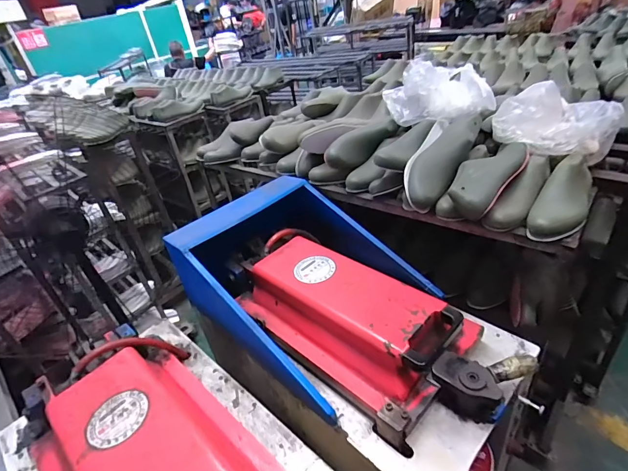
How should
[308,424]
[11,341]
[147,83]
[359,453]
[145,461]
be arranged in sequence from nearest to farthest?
[145,461] → [359,453] → [308,424] → [11,341] → [147,83]

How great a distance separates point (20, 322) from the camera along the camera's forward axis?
4.585 ft

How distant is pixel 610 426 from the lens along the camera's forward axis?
1.441m

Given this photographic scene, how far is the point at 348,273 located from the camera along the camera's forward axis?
82.1 cm

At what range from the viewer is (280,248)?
969 millimetres

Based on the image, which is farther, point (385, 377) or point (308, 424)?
point (308, 424)

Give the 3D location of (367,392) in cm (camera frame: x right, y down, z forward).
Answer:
(9.8, 28.7, 68.6)

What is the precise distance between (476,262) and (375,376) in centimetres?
47.3

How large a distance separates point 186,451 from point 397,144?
775mm

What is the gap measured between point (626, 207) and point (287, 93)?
2168mm

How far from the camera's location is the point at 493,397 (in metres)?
0.625

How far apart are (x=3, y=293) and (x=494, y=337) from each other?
5.745ft

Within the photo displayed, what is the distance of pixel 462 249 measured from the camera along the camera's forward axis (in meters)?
1.000

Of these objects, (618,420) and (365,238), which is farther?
(618,420)

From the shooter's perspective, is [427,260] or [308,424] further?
[427,260]

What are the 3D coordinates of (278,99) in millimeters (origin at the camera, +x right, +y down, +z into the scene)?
(-240, -928, 2546)

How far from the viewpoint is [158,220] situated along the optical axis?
2041mm

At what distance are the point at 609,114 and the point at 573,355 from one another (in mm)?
974

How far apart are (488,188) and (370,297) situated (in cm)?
32.5

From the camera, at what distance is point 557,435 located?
4.393ft

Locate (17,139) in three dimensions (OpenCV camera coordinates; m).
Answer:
(-1.655, -0.534, 2.075)

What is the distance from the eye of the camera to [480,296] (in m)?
0.998

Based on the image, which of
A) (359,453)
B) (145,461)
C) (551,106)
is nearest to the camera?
(145,461)
